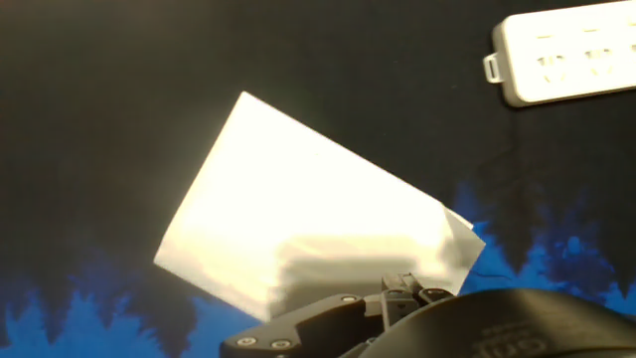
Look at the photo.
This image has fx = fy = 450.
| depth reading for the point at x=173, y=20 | 14 in |
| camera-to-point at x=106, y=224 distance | 13 in |
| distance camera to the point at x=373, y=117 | 15 in |
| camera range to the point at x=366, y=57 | 15 in |
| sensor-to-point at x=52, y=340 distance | 13 in |
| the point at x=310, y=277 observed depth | 13 in |
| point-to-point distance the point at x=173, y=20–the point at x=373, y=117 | 7 in |
